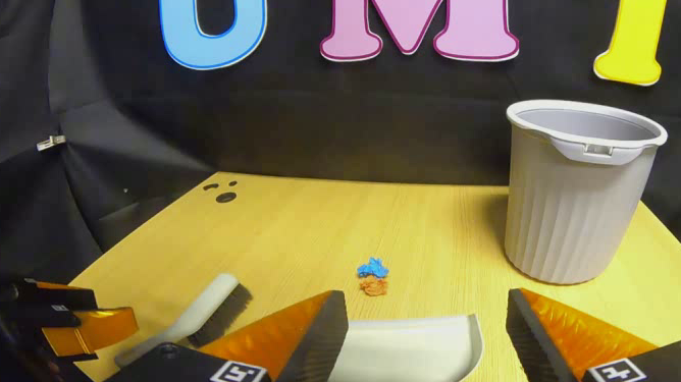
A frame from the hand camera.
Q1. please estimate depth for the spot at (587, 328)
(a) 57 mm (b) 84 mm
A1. (b) 84 mm

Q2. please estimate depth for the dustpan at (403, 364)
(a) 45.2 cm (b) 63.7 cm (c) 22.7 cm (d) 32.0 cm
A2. (d) 32.0 cm

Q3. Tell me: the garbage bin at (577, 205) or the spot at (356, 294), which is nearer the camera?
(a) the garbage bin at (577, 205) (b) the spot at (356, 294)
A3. (a) the garbage bin at (577, 205)

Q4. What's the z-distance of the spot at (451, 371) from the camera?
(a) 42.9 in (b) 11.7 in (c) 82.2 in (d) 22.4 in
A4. (b) 11.7 in

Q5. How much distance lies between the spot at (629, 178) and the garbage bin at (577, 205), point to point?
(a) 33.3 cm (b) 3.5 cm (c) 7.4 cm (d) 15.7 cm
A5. (c) 7.4 cm

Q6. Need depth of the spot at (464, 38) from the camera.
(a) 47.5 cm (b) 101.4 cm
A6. (a) 47.5 cm

